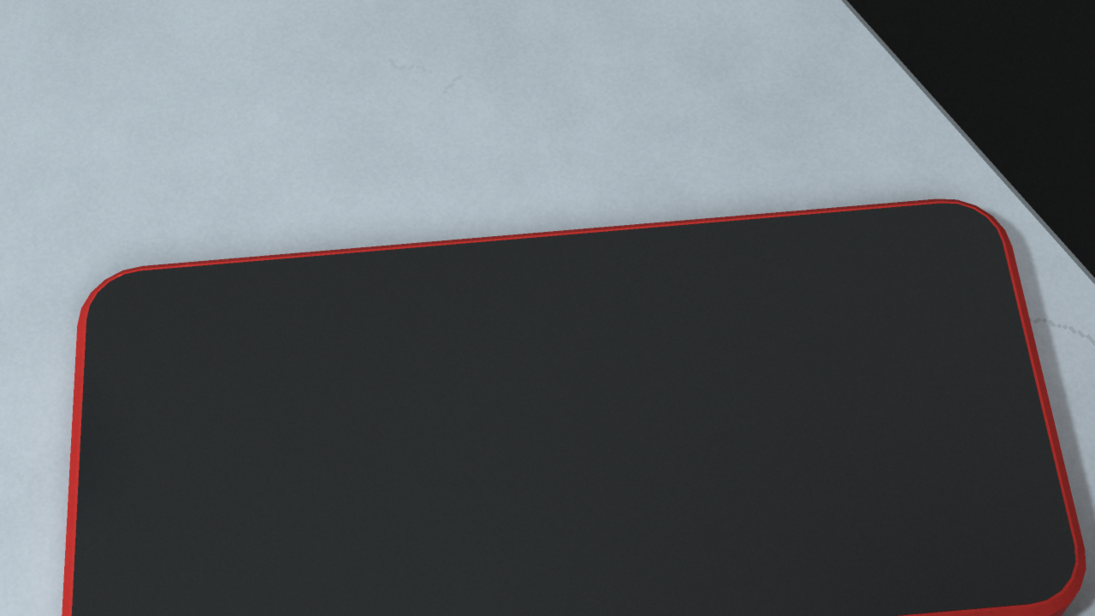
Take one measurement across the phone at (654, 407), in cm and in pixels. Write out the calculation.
True size ~ 16.0 cm
Opposite edges: (73, 407), (1050, 407)
Size in pixels = 1050 - 73 = 977 px
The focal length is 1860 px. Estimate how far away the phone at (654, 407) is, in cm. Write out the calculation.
Depth = focal length * true size / size in pixels = 1860 * 16.0 / 977 = 30.5 cm
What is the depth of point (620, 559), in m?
0.290
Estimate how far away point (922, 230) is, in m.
0.318
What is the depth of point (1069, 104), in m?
0.974
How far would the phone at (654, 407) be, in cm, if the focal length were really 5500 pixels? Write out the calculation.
Depth = focal length * true size / size in pixels = 5500 * 16.0 / 977 = 90.1 cm
